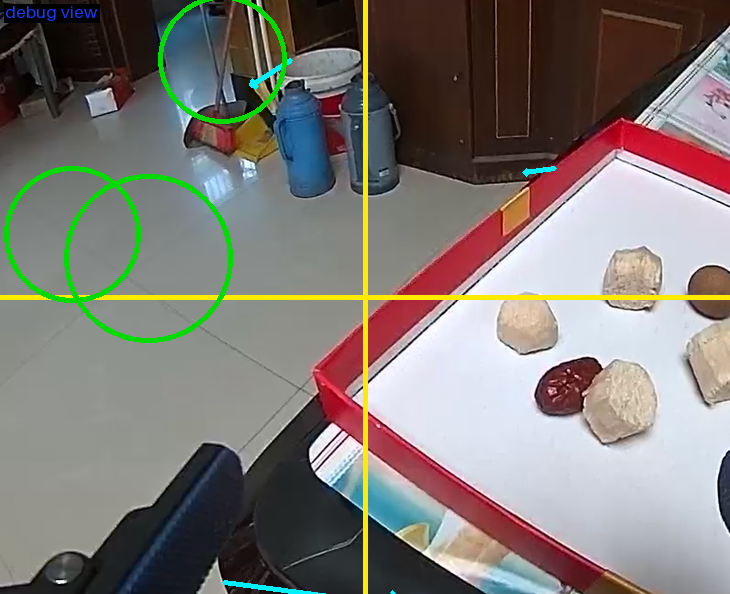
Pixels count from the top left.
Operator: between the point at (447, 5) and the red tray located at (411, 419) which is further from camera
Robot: the point at (447, 5)
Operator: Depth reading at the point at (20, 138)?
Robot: 2.83m
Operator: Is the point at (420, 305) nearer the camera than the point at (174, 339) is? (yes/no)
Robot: yes
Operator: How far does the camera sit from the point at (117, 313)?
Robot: 1.51m
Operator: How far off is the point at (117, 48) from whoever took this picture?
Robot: 3.03m
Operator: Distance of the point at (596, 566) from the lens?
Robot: 0.14m
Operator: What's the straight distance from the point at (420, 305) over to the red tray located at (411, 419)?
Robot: 0.05m
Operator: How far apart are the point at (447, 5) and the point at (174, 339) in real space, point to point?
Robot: 1.13m
